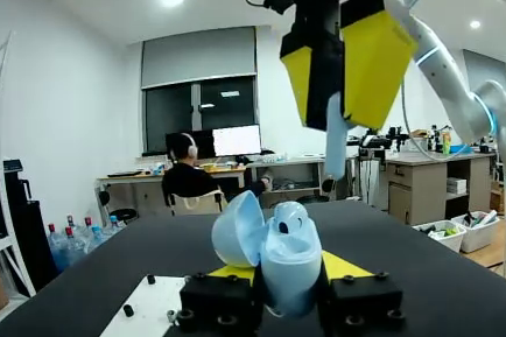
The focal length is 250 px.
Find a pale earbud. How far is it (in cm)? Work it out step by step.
Location: (335, 138)
Endpoints: (336, 180), (338, 92)
Size in the image = √((338 − 336)² + (180 − 92)²) = 88 px
Real size ≈ 3.1 cm
Distance from the camera = focal length × real size / size in the image = 250 × 3.1 / 88 = 8.8 cm
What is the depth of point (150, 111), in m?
2.910
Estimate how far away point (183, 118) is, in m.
2.970
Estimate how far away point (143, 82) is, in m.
2.802
